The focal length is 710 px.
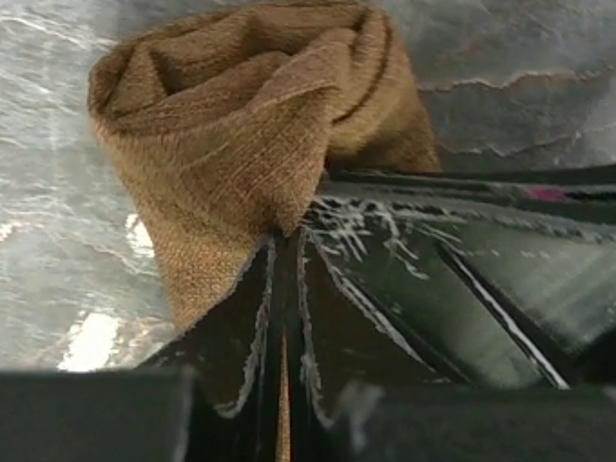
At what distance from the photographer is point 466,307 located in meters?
0.159

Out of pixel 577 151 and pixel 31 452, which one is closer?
pixel 31 452

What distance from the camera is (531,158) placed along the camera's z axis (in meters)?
0.206

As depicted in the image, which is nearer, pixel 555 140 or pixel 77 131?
pixel 77 131

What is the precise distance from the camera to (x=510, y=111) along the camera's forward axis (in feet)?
0.637

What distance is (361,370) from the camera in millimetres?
83

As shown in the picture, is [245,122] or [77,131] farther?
[77,131]

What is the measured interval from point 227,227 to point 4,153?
0.058 meters

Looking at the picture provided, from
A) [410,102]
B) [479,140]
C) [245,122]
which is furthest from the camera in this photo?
[479,140]

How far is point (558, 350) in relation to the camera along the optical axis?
15.9cm

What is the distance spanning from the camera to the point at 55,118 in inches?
6.34

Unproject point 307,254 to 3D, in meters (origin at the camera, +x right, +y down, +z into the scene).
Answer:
(0.000, 0.004, 0.134)

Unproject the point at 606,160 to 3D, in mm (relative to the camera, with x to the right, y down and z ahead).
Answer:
(90, -22, 214)

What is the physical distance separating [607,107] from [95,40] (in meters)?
0.142

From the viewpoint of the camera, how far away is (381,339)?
9.3 cm

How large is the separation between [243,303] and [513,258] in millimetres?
71

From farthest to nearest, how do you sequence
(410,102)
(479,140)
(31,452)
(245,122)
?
(479,140), (410,102), (245,122), (31,452)

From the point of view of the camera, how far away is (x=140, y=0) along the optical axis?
0.150 meters

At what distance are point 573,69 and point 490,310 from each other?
0.077m

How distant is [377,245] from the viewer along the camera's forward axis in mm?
157

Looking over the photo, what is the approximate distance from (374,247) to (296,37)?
0.163 ft

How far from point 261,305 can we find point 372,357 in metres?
0.025

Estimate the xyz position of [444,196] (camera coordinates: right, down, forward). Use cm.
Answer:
(3.0, -0.8, 15.5)
